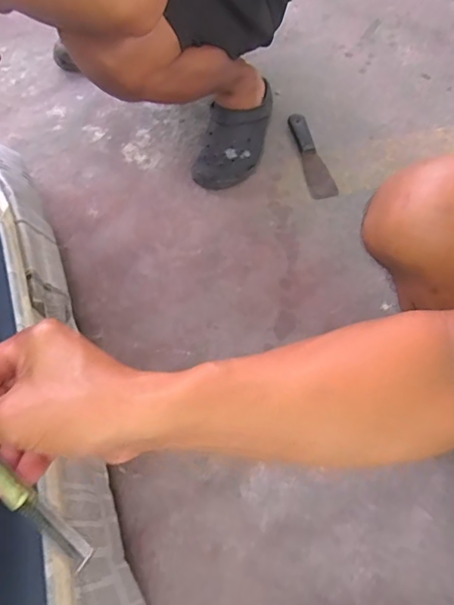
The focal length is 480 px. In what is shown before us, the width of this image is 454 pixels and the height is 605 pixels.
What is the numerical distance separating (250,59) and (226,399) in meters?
0.90

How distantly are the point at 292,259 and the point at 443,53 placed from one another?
2.081 feet

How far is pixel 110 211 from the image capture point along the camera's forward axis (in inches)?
33.82

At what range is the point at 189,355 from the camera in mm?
724

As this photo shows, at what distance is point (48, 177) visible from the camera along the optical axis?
89.9 centimetres

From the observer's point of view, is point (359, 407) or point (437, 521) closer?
point (359, 407)

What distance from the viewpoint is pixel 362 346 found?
312 mm

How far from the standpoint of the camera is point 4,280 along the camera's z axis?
1.893 feet

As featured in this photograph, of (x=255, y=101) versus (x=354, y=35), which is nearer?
(x=255, y=101)

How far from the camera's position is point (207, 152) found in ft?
2.73

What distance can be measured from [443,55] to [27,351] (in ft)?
3.50

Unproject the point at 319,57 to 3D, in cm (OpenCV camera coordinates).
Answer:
(20.0, -53.2, 98.3)

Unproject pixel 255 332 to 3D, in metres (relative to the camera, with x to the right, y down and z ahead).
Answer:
(0.044, 0.042, 0.732)

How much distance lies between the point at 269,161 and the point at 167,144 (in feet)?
0.67

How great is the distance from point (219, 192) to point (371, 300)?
0.33 meters

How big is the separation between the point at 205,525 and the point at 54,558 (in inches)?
9.33

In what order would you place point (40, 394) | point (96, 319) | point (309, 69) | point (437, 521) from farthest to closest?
1. point (309, 69)
2. point (96, 319)
3. point (437, 521)
4. point (40, 394)

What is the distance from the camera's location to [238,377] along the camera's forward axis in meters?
0.30

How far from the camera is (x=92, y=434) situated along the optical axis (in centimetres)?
28.2

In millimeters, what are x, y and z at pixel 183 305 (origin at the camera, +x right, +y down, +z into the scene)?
(-67, 1, 773)

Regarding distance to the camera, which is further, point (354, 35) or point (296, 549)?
point (354, 35)

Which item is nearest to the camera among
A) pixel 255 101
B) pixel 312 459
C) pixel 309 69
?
pixel 312 459

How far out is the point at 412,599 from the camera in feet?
1.95
